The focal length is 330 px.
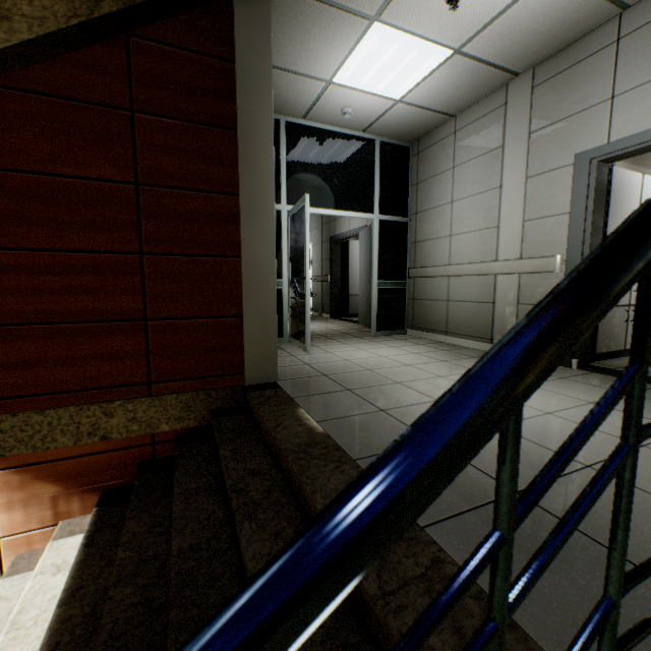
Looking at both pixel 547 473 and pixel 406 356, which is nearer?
pixel 547 473

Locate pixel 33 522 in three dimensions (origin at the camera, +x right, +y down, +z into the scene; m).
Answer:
(-2.12, 1.43, 2.36)

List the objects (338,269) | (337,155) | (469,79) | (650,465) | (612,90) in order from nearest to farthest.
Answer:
(650,465) < (612,90) < (469,79) < (337,155) < (338,269)

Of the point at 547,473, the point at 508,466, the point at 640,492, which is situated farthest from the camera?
the point at 640,492

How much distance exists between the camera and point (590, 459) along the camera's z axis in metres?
1.62

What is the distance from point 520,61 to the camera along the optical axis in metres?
3.54

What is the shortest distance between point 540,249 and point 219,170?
349cm

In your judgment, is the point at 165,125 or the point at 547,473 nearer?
the point at 547,473

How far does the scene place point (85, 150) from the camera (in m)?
2.25

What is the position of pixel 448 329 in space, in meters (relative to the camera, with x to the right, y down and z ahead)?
(1.89, 0.05, 5.03)

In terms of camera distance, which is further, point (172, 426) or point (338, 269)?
point (338, 269)

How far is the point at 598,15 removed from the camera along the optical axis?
2.95 m

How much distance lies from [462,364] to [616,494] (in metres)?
3.29

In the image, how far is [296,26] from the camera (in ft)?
10.1

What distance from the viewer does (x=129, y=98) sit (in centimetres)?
232

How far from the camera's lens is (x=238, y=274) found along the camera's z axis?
2750mm

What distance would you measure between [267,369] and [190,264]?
1.08 meters

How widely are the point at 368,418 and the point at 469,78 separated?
4.16 m

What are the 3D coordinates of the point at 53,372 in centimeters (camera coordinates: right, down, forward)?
(-193, 34, 231)

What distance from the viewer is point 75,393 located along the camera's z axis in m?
2.38

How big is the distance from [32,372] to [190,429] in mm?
1159

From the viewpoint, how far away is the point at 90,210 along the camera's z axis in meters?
2.30

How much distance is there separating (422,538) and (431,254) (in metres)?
4.78
